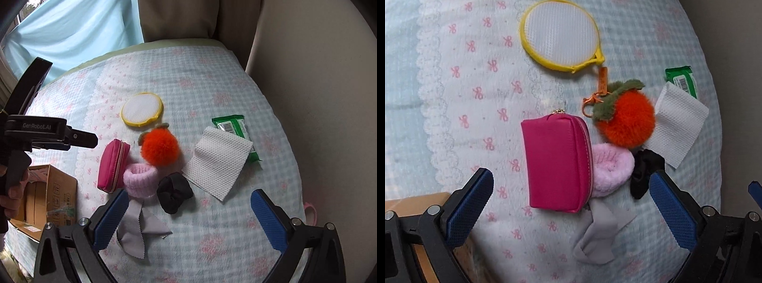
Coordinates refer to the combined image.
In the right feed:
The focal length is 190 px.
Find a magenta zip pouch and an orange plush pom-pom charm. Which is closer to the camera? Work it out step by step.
Magenta zip pouch: at (557, 163), depth ≈ 17.3 cm
Orange plush pom-pom charm: at (626, 121), depth ≈ 19.9 cm
Depths: 17.3 < 19.9
Answer: magenta zip pouch
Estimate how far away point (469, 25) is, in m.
0.196
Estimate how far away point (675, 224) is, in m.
0.074
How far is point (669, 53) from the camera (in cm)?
30.8
